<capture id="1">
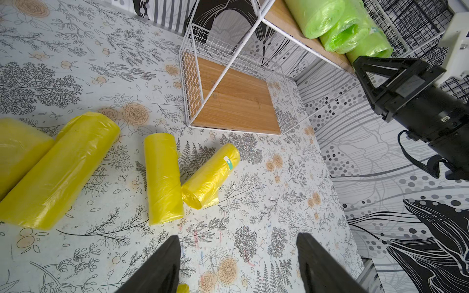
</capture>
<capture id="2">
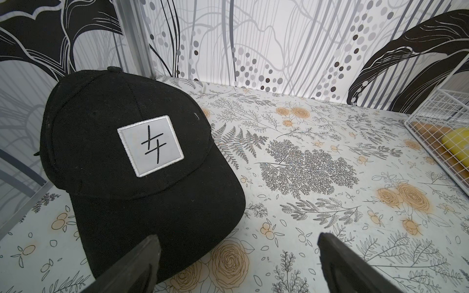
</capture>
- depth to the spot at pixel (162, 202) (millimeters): 170
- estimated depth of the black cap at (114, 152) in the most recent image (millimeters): 158
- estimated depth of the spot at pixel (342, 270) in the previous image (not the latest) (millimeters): 68
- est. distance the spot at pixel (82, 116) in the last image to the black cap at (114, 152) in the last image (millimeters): 41
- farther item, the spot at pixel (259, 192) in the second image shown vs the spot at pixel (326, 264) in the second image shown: spot at pixel (259, 192) in the second image shown
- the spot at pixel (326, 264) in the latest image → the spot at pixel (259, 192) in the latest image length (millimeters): 135
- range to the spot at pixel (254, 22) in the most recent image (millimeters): 354
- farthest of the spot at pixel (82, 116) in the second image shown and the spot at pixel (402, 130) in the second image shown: spot at pixel (402, 130) in the second image shown
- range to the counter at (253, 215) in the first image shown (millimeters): 373
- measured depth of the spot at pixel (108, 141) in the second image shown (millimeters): 157
